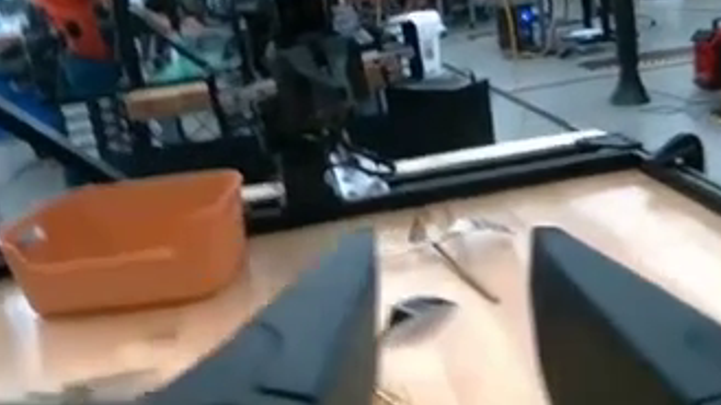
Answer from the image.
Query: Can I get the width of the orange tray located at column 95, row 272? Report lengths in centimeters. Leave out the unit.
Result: 20.1
